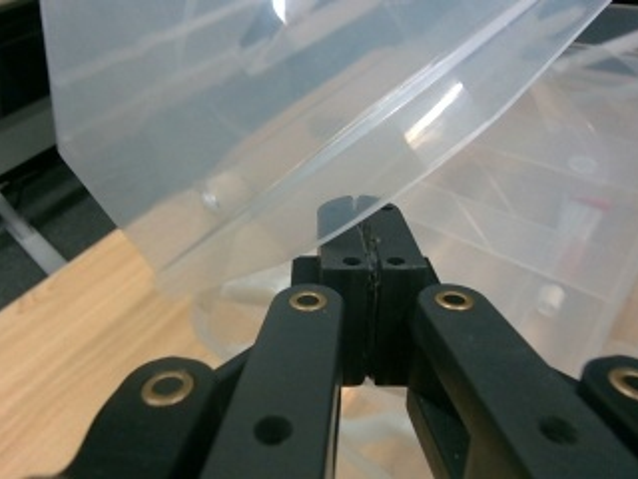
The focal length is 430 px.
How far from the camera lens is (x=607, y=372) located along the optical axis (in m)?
0.061

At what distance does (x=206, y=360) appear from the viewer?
309 mm

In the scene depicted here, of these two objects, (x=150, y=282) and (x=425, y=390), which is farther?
(x=150, y=282)

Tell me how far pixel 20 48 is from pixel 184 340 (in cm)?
175.7

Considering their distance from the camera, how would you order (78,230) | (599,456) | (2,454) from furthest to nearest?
(78,230) > (2,454) > (599,456)

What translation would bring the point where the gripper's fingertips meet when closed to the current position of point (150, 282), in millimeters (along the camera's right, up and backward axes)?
(-151, -41, -265)

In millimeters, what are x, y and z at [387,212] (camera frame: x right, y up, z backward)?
(19, 7, -120)

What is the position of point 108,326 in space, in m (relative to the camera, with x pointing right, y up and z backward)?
(-0.167, -0.069, -0.345)

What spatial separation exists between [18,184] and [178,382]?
2.149 m

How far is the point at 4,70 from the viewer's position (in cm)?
154.0

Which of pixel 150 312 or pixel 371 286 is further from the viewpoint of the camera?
pixel 150 312

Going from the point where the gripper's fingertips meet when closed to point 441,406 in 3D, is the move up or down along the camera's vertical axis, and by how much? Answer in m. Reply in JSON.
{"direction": "down", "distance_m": 0.035}

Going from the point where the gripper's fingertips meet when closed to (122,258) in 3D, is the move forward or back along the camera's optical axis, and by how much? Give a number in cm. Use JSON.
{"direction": "forward", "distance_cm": 29.2}

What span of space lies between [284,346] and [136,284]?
34.4 cm

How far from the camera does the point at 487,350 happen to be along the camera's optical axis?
6.5 cm

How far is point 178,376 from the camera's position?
0.062 meters

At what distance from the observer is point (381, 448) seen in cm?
24.9

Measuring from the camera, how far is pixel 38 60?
162.9cm

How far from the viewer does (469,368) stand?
0.199ft

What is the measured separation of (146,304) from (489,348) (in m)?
0.338

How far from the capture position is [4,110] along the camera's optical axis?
1567 mm

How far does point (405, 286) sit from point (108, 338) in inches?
12.40

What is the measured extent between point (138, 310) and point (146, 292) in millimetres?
19

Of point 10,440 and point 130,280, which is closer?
point 10,440

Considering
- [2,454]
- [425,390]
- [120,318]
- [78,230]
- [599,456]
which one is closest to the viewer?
[599,456]

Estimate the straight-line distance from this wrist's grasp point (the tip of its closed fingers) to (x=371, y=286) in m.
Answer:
0.024

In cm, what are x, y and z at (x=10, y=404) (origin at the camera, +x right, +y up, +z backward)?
(-21.8, -11.7, -30.6)
